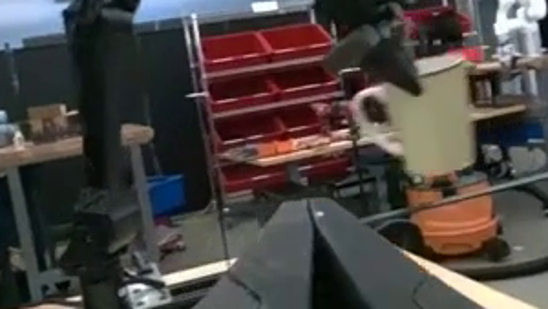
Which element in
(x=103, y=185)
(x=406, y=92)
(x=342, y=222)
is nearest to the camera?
(x=342, y=222)

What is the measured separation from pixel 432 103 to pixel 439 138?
0.135 feet

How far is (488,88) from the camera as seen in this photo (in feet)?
13.191

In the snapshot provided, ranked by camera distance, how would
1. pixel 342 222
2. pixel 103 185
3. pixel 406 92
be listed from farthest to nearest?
pixel 103 185 > pixel 406 92 > pixel 342 222

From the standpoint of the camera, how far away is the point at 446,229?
304.8 cm

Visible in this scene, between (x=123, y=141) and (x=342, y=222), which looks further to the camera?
(x=123, y=141)

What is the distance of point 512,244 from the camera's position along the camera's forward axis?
3.206 metres

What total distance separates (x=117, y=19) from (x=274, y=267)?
65.3 centimetres

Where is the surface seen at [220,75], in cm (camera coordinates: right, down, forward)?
(-38.9, -56.2, 418.7)

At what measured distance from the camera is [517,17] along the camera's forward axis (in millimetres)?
3480

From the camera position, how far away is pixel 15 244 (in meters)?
2.832

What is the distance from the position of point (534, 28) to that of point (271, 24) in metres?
1.905

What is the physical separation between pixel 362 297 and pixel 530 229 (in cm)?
363.1

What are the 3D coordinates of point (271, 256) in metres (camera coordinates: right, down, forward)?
(0.000, 0.014, 0.081)

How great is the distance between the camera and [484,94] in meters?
4.019

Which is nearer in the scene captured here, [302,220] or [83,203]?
[302,220]

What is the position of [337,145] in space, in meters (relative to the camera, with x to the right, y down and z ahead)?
(0.336, -0.052, 3.224)

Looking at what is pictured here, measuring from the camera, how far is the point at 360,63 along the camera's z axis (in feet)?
1.905

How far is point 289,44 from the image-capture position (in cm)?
439.1

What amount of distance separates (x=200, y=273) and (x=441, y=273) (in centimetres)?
35.9

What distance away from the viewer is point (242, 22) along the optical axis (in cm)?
445.9

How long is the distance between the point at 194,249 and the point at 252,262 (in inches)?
150.80
